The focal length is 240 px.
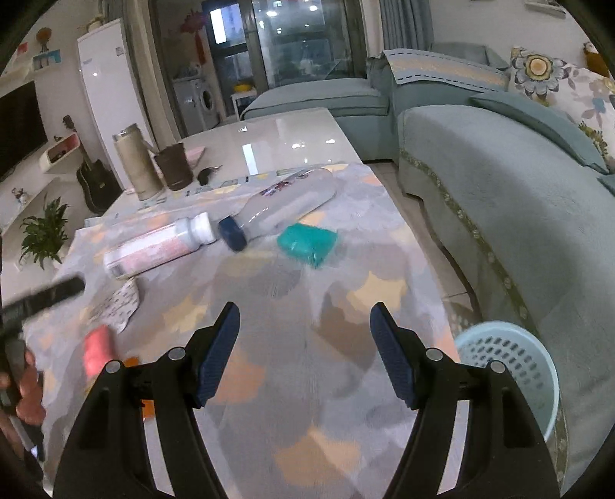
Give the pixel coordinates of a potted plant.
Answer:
[42, 234]

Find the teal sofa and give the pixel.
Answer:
[519,192]

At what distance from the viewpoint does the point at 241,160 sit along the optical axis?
503mm

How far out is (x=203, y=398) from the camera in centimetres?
6.2

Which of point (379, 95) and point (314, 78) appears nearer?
point (379, 95)

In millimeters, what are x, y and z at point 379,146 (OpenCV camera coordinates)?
(372, -532, 1102)

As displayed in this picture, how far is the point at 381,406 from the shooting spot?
13.2 cm

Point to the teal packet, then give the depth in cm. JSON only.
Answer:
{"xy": [308, 242], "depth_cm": 23.1}

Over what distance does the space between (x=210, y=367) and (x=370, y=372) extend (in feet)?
0.405

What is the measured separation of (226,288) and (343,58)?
8.028ft

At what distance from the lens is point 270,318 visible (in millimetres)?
200

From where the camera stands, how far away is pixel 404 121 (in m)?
0.774

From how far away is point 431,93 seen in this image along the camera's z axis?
707 millimetres

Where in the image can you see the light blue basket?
(511, 369)

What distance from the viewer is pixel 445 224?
64.9 centimetres

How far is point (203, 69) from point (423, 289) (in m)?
3.871

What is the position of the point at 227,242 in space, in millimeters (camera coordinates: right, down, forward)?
(-88, -8, 252)

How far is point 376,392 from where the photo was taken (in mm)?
141

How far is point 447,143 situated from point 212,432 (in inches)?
29.93

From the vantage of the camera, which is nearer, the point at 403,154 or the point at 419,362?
the point at 419,362

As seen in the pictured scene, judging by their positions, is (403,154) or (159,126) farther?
(159,126)
